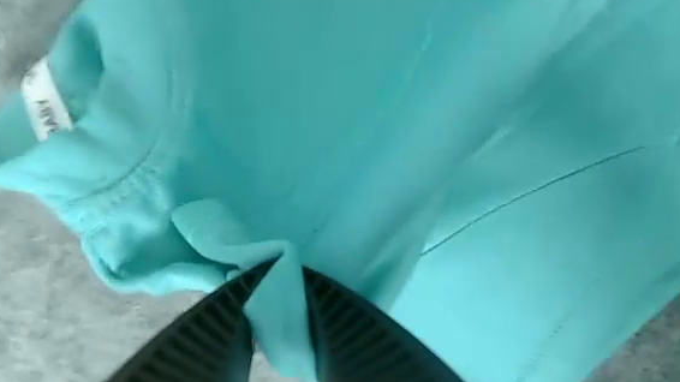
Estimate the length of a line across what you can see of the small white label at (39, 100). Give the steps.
Real size ~ 1.0 cm
Endpoints: (26, 105), (58, 93)
Size in pixels = sqrt((58 - 26)**2 + (105 - 93)**2) = 34 px
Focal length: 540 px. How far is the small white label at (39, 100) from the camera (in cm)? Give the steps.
Depth = focal length * real size / size in pixels = 540 * 1.0 / 34 = 15.9 cm
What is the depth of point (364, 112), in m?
0.167
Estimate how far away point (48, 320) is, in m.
0.220
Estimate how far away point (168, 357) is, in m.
0.096
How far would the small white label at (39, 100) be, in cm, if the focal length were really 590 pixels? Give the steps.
Depth = focal length * real size / size in pixels = 590 * 1.0 / 34 = 17.4 cm
